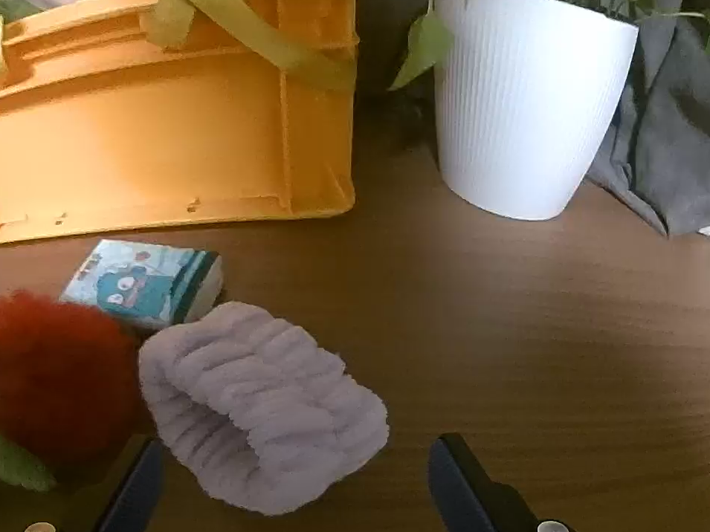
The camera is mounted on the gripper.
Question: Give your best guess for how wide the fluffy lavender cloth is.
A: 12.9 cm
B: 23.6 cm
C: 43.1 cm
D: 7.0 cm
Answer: D: 7.0 cm

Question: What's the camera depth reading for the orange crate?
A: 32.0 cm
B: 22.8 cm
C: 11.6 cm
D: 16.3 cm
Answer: B: 22.8 cm

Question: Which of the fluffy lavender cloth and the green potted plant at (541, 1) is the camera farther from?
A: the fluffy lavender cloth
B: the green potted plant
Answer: B: the green potted plant

